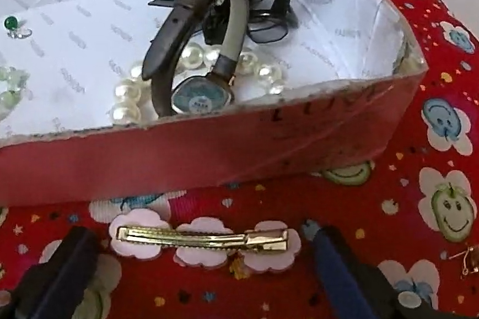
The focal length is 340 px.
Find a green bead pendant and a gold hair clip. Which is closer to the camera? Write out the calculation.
Green bead pendant: pixel (11, 23), depth ~ 19.2 cm
Gold hair clip: pixel (207, 240), depth ~ 10.9 cm
Depths: 10.9 < 19.2
Closer: gold hair clip
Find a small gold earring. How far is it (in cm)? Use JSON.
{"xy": [474, 262], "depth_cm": 10.2}
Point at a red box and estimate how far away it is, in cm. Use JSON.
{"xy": [146, 157], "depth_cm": 10.1}
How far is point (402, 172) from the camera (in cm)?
13.2
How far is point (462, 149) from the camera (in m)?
0.139
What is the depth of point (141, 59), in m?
0.170
